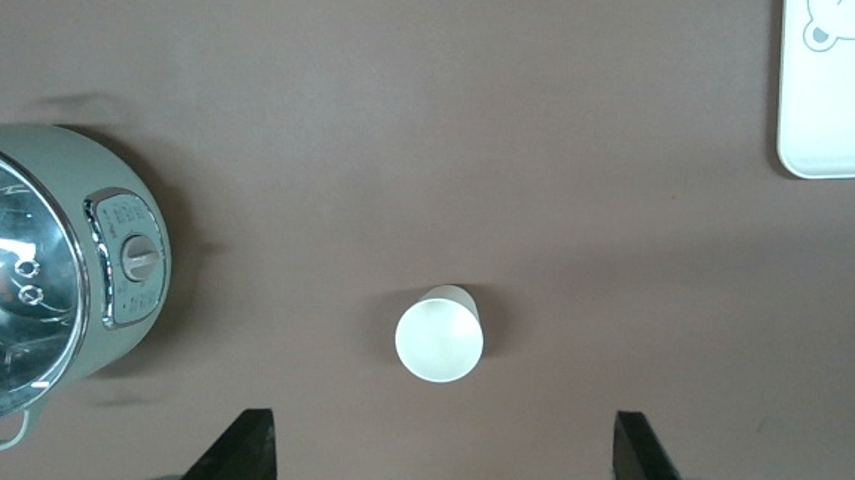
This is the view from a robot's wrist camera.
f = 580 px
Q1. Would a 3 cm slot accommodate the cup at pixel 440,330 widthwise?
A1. no

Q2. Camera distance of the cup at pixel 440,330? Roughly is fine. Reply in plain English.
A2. Depth: 50 cm.

